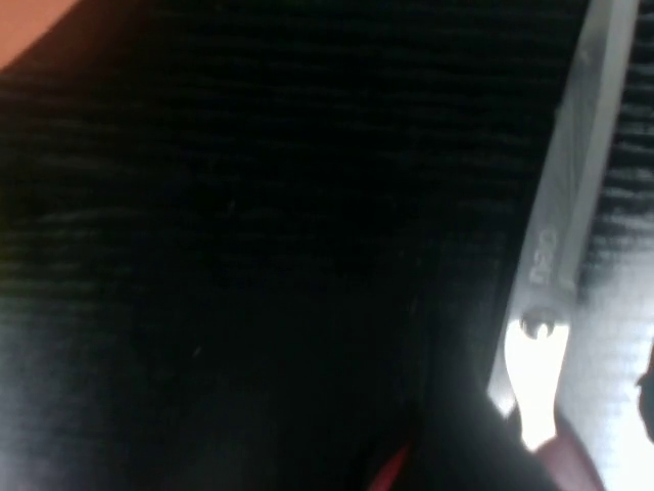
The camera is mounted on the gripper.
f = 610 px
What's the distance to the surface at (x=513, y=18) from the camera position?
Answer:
11.5 cm.
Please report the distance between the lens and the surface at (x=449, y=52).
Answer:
11.8 cm.
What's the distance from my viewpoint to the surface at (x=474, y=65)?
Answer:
11.8 cm.
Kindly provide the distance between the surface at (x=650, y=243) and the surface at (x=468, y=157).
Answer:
3.9 cm.
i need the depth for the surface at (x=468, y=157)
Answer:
12.2 cm.
